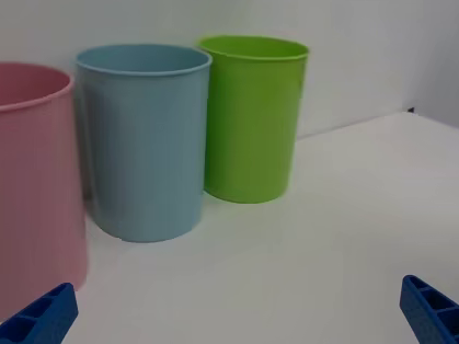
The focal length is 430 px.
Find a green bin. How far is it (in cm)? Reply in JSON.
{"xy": [254, 99], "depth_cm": 58.1}
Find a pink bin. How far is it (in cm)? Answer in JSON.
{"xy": [33, 228], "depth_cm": 40.0}
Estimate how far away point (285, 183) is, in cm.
68.2
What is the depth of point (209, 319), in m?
0.449
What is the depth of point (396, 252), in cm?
57.0
